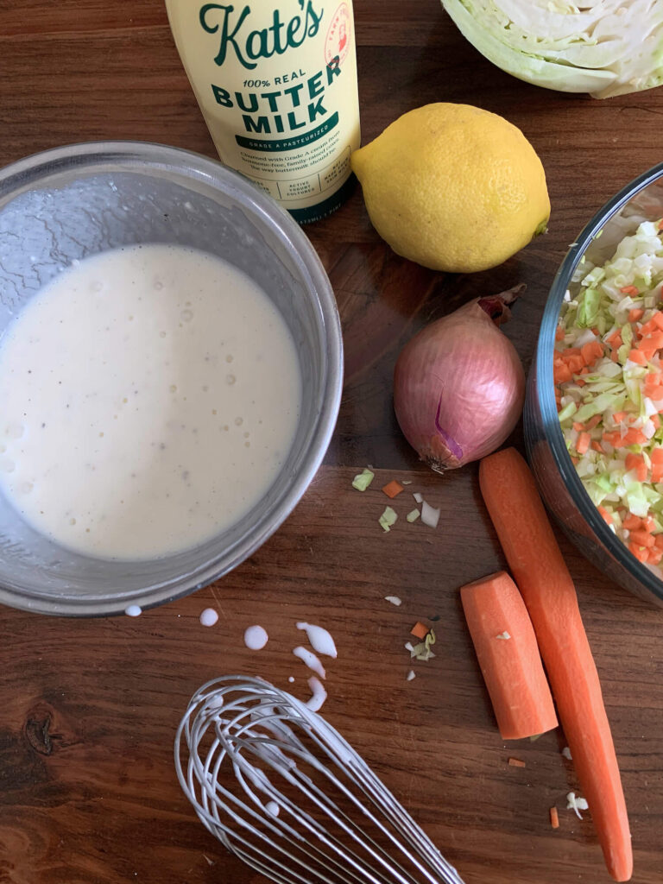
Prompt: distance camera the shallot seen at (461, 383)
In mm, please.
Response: 440 mm

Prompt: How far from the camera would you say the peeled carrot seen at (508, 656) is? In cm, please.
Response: 45.1 cm

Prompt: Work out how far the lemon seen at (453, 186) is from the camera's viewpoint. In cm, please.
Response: 43.0 cm

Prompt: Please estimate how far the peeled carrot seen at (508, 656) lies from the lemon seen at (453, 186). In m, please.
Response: 0.206 m

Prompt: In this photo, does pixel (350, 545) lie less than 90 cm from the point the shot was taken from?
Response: yes

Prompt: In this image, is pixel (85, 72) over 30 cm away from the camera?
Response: yes

